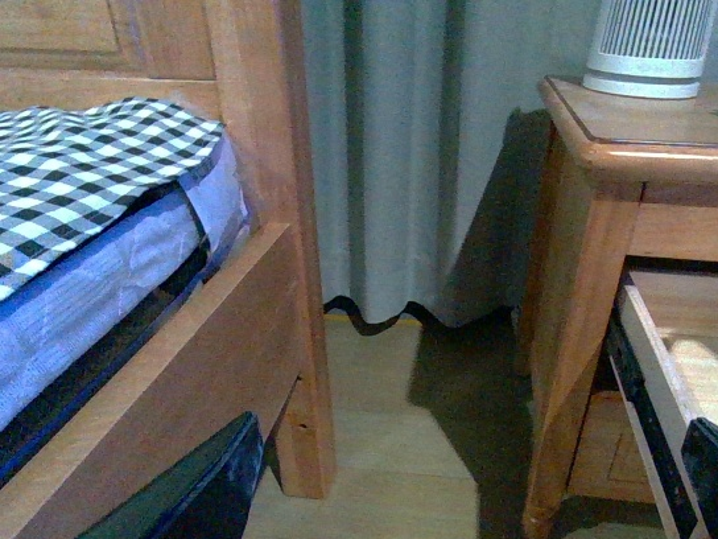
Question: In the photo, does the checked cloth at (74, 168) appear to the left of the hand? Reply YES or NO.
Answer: YES.

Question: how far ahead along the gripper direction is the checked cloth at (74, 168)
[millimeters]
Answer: Around 239 mm.

